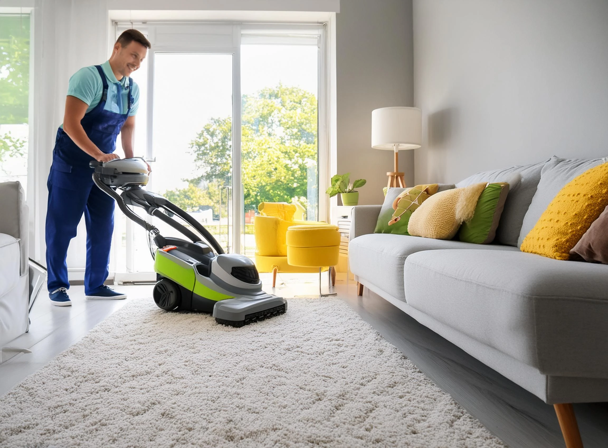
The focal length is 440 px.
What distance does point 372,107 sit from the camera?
4.09m

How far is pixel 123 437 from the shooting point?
40.6 inches

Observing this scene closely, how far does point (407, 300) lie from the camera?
1.73 m

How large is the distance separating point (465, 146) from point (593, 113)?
4.00ft

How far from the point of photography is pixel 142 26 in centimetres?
412

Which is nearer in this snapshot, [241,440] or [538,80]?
[241,440]

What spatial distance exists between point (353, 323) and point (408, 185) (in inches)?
91.4

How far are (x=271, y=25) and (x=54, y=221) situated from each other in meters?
2.76

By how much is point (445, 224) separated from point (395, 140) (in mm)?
1482

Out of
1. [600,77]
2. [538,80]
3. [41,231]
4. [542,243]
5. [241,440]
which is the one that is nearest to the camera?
[241,440]

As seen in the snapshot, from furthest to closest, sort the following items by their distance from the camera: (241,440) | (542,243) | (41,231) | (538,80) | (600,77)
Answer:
(41,231), (538,80), (600,77), (542,243), (241,440)

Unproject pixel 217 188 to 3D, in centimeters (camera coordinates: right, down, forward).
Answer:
(-84, -34, 422)

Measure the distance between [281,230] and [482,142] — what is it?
1.54 meters

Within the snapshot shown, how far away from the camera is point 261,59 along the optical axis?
4324mm

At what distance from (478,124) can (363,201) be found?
52.6 inches

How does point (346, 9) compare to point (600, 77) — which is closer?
point (600, 77)

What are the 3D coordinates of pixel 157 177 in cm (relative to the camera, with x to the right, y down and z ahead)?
(-139, -44, 415)

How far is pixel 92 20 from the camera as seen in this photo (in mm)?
3828

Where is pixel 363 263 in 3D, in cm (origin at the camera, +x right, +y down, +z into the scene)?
(33, 22, 243)

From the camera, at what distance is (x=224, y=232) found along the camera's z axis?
4211 mm

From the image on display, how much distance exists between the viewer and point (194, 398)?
1259 mm

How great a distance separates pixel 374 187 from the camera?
406 cm

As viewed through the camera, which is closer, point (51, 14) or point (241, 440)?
point (241, 440)
